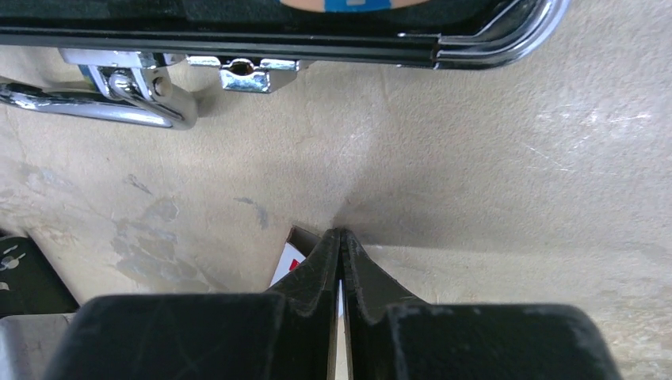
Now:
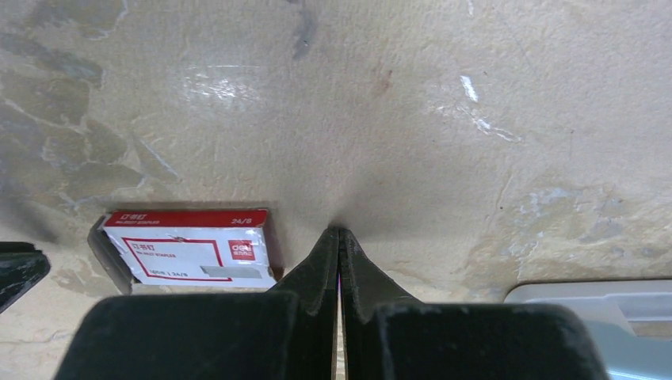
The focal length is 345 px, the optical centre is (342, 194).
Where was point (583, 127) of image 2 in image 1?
[474, 264]
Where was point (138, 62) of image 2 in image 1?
[190, 232]
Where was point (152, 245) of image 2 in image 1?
hidden
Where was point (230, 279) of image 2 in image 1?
hidden
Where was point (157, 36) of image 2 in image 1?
[194, 221]
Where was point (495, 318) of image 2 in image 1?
on the gripper
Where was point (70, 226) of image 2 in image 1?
hidden
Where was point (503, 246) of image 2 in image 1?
hidden
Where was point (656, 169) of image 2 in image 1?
[565, 294]
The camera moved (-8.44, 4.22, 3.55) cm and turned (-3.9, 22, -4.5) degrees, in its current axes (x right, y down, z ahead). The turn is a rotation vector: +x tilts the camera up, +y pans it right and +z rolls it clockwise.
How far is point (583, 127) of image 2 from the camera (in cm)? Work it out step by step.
Match in image 1: (474, 264)
Lens distortion: small
Corrected for the turn = (474, 264) rotated by (3.9, -22, 4.5) degrees = (331, 240)
Disparity in x = 331 - 583 = -252 px
Pixels from centre = 331 - 342 = -11 px
Depth = (focal length * move right - pixels from centre * move ahead) / disparity = (345 * (-8.44) - (-11) * 3.55) / (-252) = (-2911.8 - (-39.05)) / (-252) = -2872.75 / (-252) = 11.4 cm
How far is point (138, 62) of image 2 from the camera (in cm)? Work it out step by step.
Match in image 1: (190, 232)
Lens distortion: small
Corrected for the turn = (190, 232) rotated by (3.9, -22, 4.5) degrees = (-14, 194)
Disparity in x = -14 - 138 = -152 px
Pixels from centre = -14 - 342 = -356 px
Depth = (focal length * move right - pixels from centre * move ahead) / disparity = (345 * (-8.44) - (-356) * 3.55) / (-152) = (-2911.8 - (-1263.8)) / (-152) = -1648 / (-152) = 10.8 cm
